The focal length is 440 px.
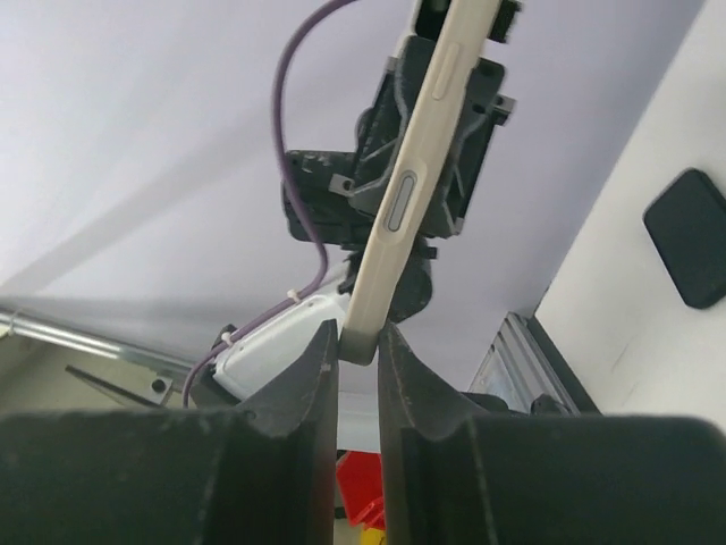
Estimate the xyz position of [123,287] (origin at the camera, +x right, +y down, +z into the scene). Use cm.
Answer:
(-43.0, 1.7, 78.4)

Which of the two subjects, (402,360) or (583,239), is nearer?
(402,360)

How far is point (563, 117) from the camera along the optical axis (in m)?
0.66

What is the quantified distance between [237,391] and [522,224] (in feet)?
1.72

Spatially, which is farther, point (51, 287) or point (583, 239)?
point (51, 287)

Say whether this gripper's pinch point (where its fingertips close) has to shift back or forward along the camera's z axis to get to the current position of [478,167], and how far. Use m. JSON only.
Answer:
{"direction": "forward", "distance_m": 0.106}

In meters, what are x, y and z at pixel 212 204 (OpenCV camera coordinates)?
(-0.243, -0.117, 0.708)

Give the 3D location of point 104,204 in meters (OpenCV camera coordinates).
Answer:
(-0.423, -0.119, 0.715)

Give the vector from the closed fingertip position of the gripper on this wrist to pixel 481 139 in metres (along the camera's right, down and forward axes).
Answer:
(0.068, -0.097, 0.101)

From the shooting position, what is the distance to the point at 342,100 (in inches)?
25.35

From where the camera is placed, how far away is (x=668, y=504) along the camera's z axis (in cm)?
3.0

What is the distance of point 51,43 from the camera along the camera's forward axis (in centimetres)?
61.3

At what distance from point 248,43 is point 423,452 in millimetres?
673

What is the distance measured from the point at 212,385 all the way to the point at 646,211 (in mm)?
502

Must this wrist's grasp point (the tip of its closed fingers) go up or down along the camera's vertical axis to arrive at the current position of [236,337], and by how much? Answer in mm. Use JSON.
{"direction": "down", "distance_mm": 41}

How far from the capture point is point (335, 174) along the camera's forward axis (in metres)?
0.31

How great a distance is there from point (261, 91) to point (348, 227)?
0.39 meters

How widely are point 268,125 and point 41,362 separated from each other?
10.315ft

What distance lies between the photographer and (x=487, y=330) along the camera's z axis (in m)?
0.81

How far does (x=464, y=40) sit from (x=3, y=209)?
2.853 ft

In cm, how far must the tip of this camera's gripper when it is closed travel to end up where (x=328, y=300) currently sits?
22.0

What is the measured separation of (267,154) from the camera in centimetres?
66.8

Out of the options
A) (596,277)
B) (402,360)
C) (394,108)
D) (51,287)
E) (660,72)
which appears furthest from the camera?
(51,287)

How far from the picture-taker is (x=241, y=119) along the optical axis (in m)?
0.65

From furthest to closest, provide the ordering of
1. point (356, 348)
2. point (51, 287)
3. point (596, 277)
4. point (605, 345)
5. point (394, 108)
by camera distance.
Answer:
point (51, 287) > point (596, 277) > point (605, 345) > point (394, 108) > point (356, 348)

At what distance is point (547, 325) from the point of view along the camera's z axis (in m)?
0.66

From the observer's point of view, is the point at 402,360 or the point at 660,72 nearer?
the point at 402,360
